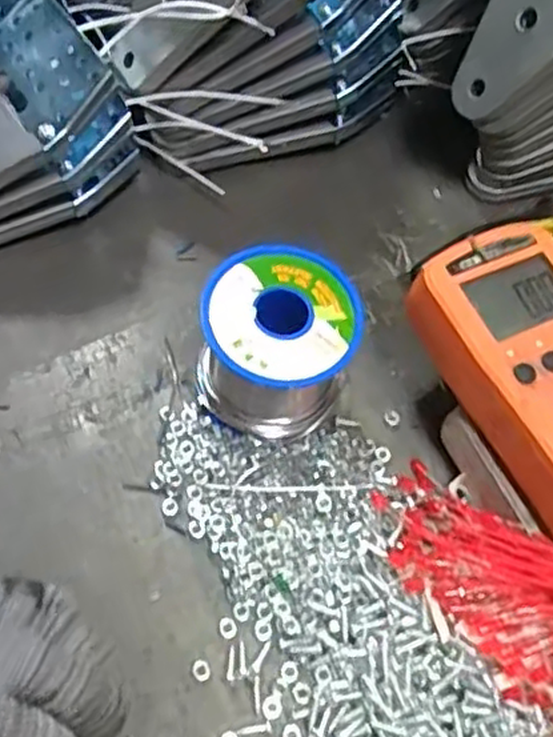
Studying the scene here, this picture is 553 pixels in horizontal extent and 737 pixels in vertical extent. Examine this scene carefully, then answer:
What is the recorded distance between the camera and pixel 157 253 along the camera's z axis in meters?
0.389

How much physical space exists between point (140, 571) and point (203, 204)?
0.659 ft

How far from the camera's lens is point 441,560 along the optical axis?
12.36 inches

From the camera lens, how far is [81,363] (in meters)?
0.354

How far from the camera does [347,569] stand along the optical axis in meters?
0.316

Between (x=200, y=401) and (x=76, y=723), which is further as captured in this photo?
(x=200, y=401)

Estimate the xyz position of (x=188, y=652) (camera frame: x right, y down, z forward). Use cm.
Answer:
(-3.5, 11.1, 30.1)

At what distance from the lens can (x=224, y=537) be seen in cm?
31.9

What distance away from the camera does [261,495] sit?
325 millimetres

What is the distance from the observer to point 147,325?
14.53 inches

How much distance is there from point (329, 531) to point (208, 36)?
0.228m

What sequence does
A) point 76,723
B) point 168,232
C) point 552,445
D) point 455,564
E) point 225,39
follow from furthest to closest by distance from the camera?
point 168,232
point 225,39
point 455,564
point 552,445
point 76,723

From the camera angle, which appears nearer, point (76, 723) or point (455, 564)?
point (76, 723)

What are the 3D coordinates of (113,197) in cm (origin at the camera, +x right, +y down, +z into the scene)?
(-8.8, -9.2, 39.9)

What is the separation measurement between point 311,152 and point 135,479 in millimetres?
218

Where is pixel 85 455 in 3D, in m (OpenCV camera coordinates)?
(-0.085, 0.038, 0.334)

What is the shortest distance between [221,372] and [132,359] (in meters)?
0.047

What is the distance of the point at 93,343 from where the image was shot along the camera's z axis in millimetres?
358

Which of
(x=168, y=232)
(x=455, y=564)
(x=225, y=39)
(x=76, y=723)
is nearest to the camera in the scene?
(x=76, y=723)

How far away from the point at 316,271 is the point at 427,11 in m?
0.180

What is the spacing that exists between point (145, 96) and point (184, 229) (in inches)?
2.87

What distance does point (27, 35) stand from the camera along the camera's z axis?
1.096 feet
